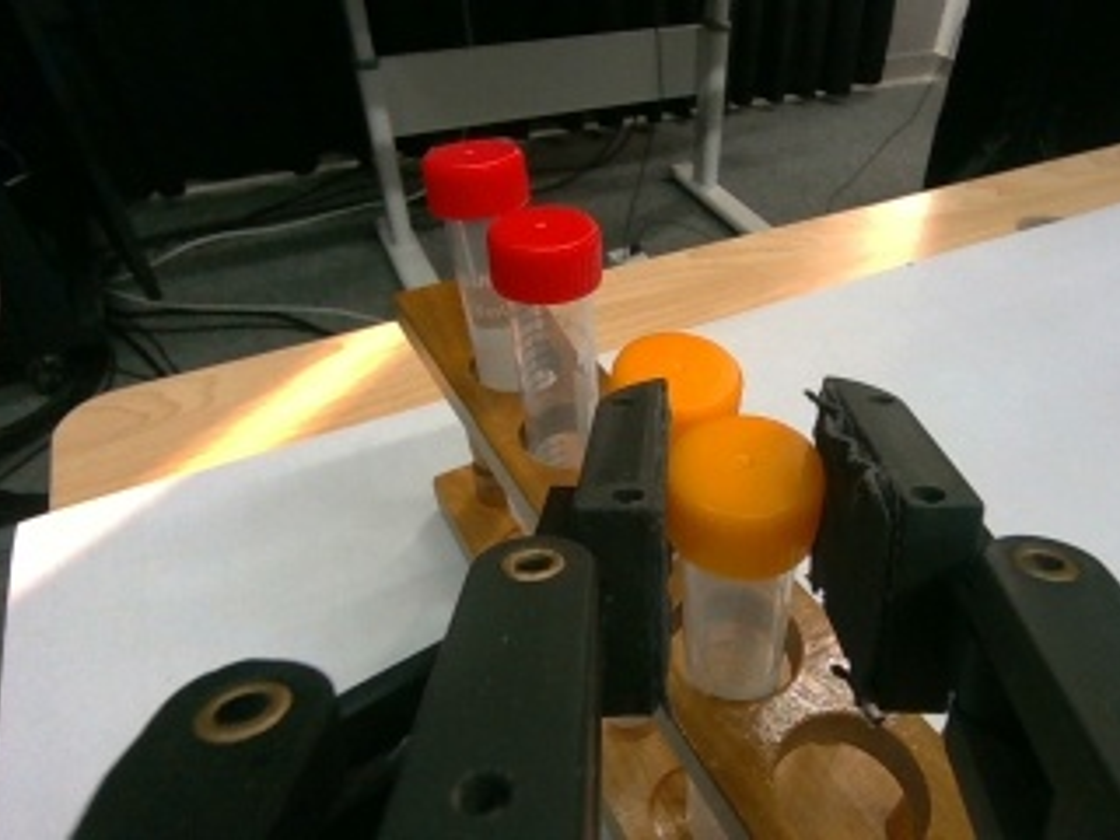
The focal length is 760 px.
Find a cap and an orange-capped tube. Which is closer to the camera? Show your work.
Cap: pixel (474, 166), depth: about 15.2 cm
Orange-capped tube: pixel (747, 481), depth: about 8.8 cm
Depths: 8.8 < 15.2
Closer: orange-capped tube
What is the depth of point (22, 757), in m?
0.194
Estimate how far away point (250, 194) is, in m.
1.812
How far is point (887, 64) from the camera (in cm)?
261.7
